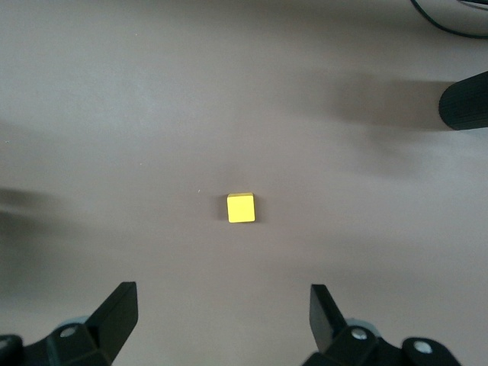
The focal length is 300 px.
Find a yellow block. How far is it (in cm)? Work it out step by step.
Pixel: (240, 207)
Edge pixels: (240, 193), (242, 222)
Span in pixels = sqrt((242 - 240)**2 + (222 - 193)**2) = 29 px
Real span ~ 5.5 cm
Depth = focal length * real span / span in pixels = 300 * 5.5 / 29 = 56.9 cm
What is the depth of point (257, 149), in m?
0.596
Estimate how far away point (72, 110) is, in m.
0.593
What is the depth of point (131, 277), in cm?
62.6
